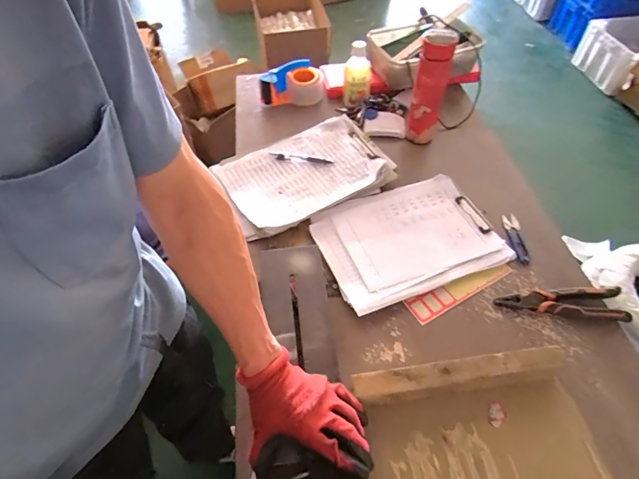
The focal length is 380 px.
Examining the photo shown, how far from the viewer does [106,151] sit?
243mm

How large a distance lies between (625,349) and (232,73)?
1.910 m

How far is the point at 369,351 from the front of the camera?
573mm

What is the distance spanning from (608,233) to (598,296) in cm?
146.7

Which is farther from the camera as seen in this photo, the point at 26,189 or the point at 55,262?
the point at 55,262

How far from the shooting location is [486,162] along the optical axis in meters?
0.842

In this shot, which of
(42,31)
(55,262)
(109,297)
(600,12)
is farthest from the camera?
(600,12)

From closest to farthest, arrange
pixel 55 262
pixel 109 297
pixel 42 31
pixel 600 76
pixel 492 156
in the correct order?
1. pixel 42 31
2. pixel 55 262
3. pixel 109 297
4. pixel 492 156
5. pixel 600 76

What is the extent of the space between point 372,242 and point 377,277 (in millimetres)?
73

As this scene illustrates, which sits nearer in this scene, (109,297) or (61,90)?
(61,90)

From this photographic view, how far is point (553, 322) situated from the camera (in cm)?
57.6

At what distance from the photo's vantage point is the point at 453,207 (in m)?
0.718

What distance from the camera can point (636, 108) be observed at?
1638 millimetres

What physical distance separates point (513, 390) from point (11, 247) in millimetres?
586

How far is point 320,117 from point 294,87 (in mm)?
97

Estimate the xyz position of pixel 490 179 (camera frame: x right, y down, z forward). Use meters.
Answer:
(0.372, -0.131, 0.829)

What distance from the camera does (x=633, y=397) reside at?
502 mm

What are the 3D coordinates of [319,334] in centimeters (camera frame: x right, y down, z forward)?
(0.0, 13.6, 54.2)

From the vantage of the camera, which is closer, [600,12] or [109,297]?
[109,297]

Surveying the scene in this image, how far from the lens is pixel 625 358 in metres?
0.527

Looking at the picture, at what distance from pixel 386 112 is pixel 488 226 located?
37.2cm

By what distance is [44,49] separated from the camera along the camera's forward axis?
19.9 cm

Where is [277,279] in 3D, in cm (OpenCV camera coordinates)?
(-6.7, 6.4, 60.1)
